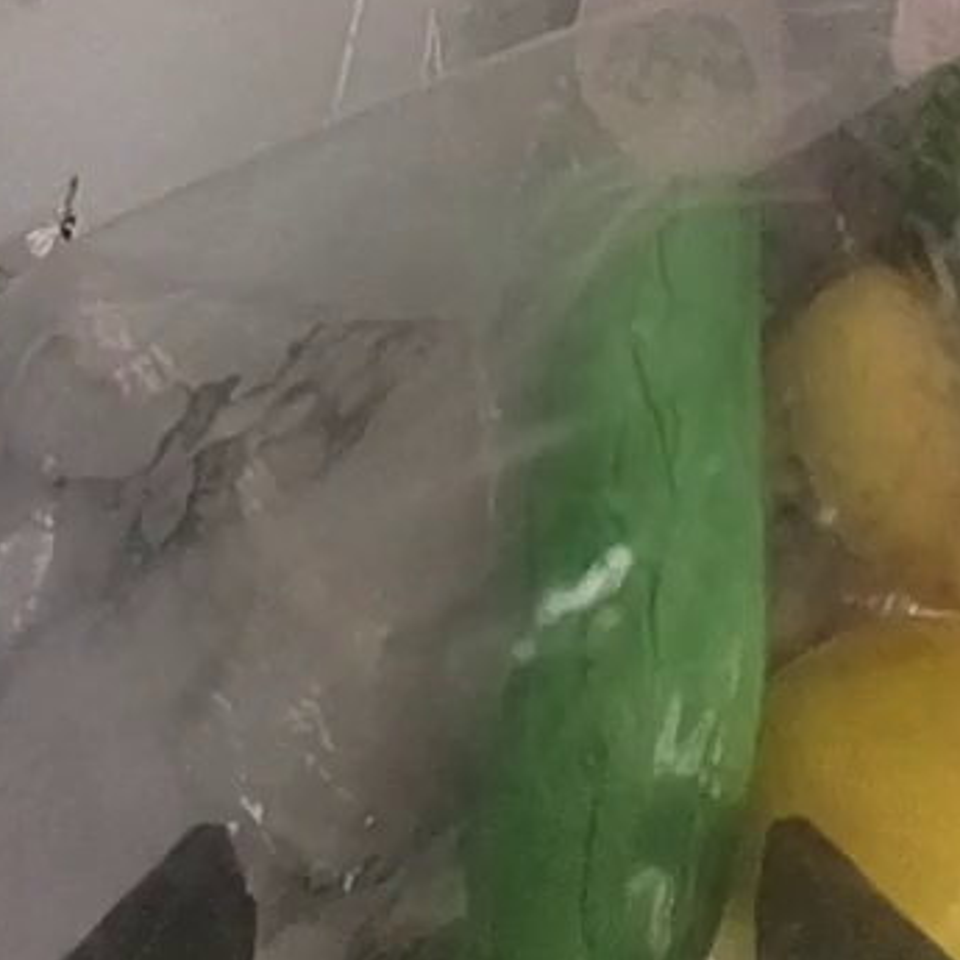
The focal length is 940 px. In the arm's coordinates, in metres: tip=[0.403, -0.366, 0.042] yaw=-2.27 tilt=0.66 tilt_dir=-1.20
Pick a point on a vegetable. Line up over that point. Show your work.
Vegetable: at (608, 816)
Spot straight below the gripper: (498, 867)
Offset right in the picture ≈ 0.011 m
Offset up in the picture ≈ 0.005 m
Picture right, in the arm's axes = (cos(yaw), sin(yaw)) = (cos(-2.27), sin(-2.27)) = (-0.644, -0.765)
Picture up, in the arm's axes = (-sin(yaw), cos(yaw)) = (0.765, -0.644)
Move = offset right × picture right + offset up × picture up = 0.011 × (-0.644, -0.765) + 0.005 × (0.765, -0.644) = (-0.003, -0.012) m
Goal = tip + move = (0.403, -0.366) + (-0.003, -0.012) = (0.400, -0.378) m
Length of the move = √((-0.003)² + (-0.012)²) = 0.012 m
Lined up already (within 0.02 m)? 0.012 < 0.02, so yes
